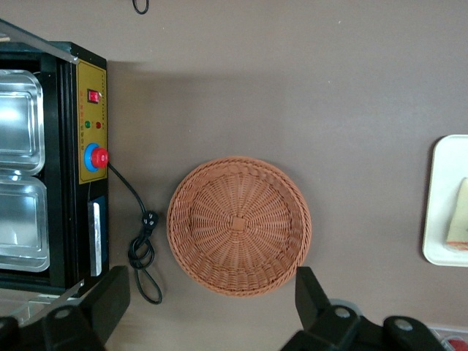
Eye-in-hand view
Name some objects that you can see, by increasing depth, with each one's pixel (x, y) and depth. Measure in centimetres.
1. black toaster oven: [54, 185]; 51.5 cm
2. clear plastic container: [22, 146]; 53.0 cm
3. white rectangular plate: [450, 164]; 55.6 cm
4. clear plastic container: [24, 244]; 57.3 cm
5. round wicker basket: [238, 226]; 60.7 cm

